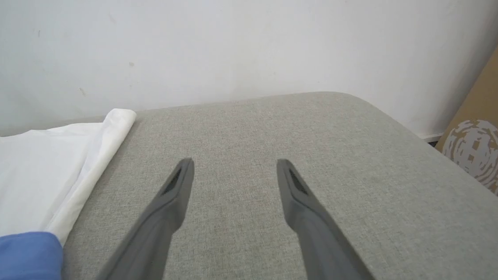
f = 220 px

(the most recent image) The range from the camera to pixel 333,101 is 392 mm.
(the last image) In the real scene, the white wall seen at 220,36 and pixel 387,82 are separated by 463 mm, point to point.
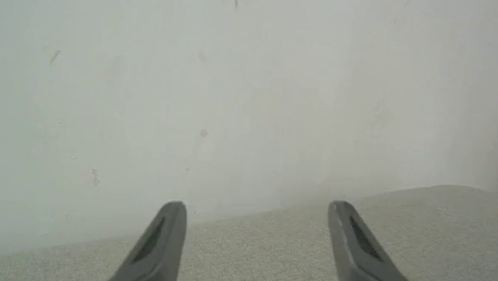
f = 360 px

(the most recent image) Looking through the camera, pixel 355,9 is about 483 mm away.
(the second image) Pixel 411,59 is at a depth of 566 mm.
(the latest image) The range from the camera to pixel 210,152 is 470 mm.
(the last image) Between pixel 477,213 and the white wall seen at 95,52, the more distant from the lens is pixel 477,213.
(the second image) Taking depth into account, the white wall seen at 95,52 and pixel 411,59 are 454 mm apart.
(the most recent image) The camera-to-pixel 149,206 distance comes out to 462 mm.
